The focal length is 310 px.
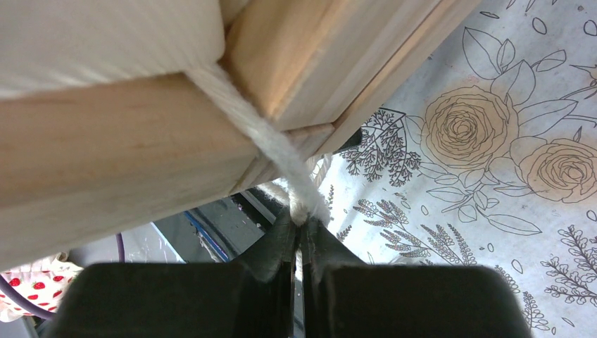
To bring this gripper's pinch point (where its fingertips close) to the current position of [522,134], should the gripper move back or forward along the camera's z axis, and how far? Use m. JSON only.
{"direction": "back", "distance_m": 0.020}

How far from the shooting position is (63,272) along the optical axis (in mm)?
591

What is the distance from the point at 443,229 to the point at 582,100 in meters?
0.079

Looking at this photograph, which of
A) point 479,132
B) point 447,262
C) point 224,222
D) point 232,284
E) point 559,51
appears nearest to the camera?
point 232,284

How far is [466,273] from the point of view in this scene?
0.033 m

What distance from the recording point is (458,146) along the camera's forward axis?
0.477 feet

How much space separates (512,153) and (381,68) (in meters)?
0.106

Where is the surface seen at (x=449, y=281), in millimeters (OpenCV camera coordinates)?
(16, 12, 32)

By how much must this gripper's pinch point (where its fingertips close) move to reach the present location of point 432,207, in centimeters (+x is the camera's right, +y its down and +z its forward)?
(7.0, 0.0, 1.0)

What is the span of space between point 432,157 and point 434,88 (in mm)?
34

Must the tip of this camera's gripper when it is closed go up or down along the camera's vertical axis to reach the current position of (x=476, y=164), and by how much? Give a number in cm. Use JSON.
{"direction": "up", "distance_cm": 2.2}

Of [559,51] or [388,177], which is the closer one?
[559,51]

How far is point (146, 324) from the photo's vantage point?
30mm

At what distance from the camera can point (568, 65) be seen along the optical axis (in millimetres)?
116

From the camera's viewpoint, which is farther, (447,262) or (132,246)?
(132,246)

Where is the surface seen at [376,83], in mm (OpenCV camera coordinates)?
(16, -19, 63)

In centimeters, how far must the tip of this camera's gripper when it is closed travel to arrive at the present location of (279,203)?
8.9

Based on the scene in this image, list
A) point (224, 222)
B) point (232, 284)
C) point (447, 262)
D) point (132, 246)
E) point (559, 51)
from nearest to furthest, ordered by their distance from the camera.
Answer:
point (232, 284)
point (559, 51)
point (447, 262)
point (224, 222)
point (132, 246)

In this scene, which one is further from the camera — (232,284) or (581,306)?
(581,306)

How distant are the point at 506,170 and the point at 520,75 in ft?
0.134

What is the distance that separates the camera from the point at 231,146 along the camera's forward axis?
0.046 metres

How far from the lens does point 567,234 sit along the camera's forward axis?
0.419 ft

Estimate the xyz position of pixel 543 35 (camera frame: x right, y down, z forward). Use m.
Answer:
(0.095, -0.054, 0.118)

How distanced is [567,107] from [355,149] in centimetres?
9.6

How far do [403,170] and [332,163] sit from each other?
0.145 feet

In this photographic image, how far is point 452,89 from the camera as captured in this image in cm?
14.1

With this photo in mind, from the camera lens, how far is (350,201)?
189mm
